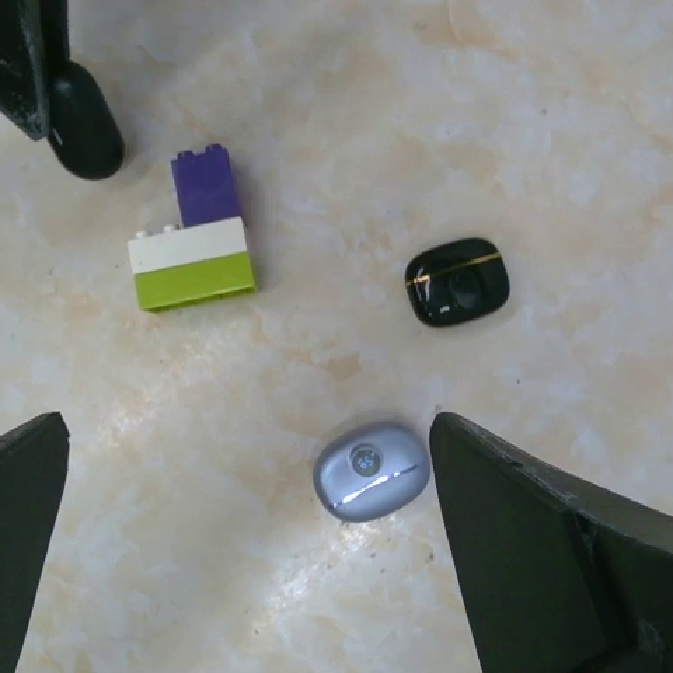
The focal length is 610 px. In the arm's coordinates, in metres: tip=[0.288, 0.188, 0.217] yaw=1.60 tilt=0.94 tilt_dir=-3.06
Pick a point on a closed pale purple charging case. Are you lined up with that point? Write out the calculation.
Closed pale purple charging case: pixel (373, 473)
Where the gripper would land if lowered straight down: (278, 402)
Offset right in the picture ≈ 0.051 m
Offset up in the picture ≈ -0.036 m
Picture right, in the arm's axes = (cos(yaw), sin(yaw)) = (cos(1.60), sin(1.60)) = (-0.029, 1.000)
Picture up, in the arm's axes = (-sin(yaw), cos(yaw)) = (-1.000, -0.029)
Move = offset right × picture right + offset up × picture up = 0.051 × (-0.029, 1.000) + (-0.036) × (-1.000, -0.029) = (0.035, 0.052) m
Target = tip + move = (0.288, 0.188) + (0.035, 0.052) = (0.323, 0.240) m
Distance to move = √(0.035² + 0.052²) = 0.063 m
Lined up (within 0.02 m)? 0.063 ≥ 0.02, so no
